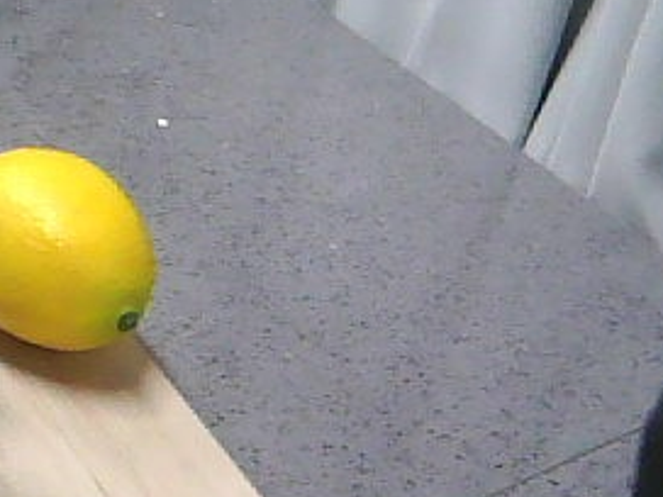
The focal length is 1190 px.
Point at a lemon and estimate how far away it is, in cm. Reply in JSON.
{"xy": [62, 261], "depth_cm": 39.7}
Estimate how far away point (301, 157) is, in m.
0.653
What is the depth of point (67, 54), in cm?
68.5
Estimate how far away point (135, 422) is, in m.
0.413
